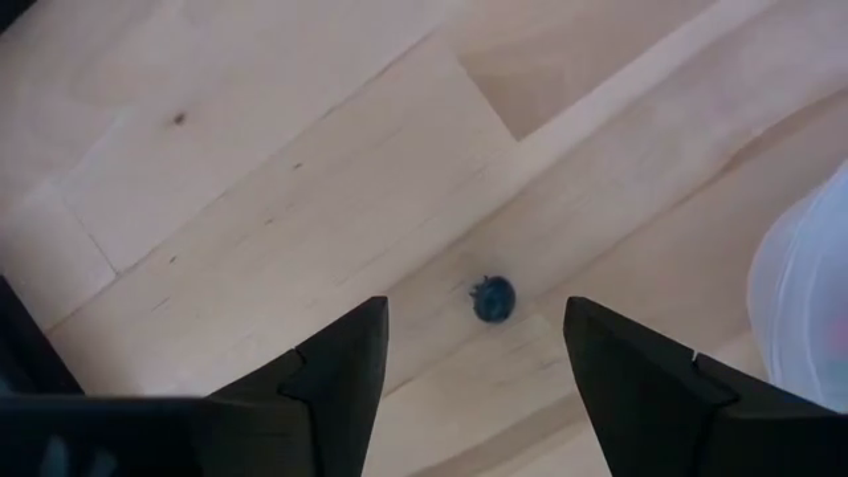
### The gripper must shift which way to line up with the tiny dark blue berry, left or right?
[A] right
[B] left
A

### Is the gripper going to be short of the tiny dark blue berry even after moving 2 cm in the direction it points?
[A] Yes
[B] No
A

